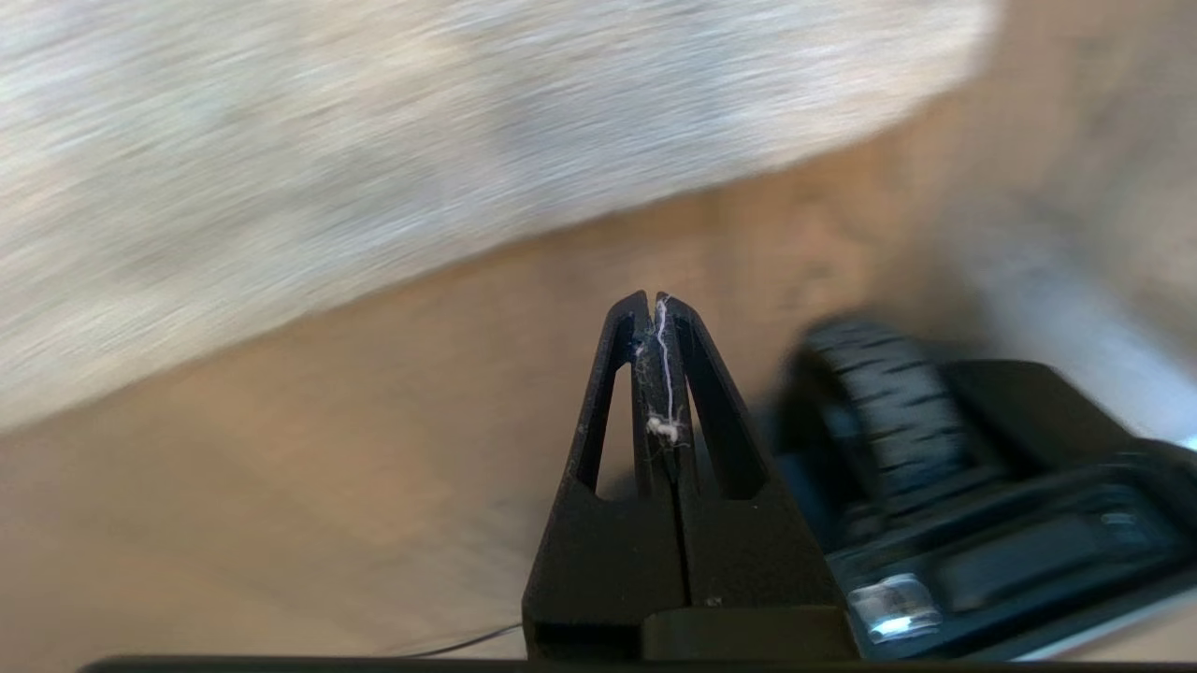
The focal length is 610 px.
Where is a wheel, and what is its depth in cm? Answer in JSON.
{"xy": [886, 419], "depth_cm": 38.4}
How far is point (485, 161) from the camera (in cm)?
29.3
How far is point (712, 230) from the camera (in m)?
0.391
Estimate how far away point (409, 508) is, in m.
0.526
